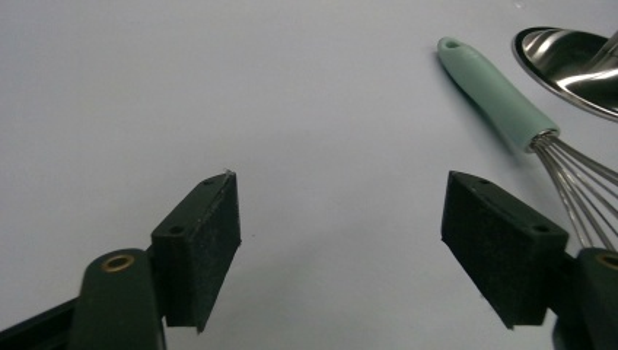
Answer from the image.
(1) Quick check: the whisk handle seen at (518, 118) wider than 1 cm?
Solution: Yes.
